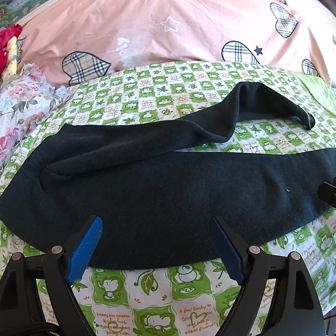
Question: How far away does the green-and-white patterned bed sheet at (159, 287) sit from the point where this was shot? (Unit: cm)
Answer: about 12.1 cm

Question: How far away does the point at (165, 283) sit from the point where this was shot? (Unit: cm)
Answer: about 12.4 cm

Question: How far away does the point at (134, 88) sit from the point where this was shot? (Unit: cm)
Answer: about 36.8 cm

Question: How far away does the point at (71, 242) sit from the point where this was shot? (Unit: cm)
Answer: about 7.2 cm

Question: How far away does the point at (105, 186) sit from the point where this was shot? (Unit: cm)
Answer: about 19.0 cm

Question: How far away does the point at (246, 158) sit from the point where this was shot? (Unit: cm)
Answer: about 21.8 cm

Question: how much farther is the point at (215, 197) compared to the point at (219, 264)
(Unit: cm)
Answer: about 4.6 cm

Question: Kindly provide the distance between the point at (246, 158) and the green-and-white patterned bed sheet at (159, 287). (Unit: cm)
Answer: about 20.3 cm

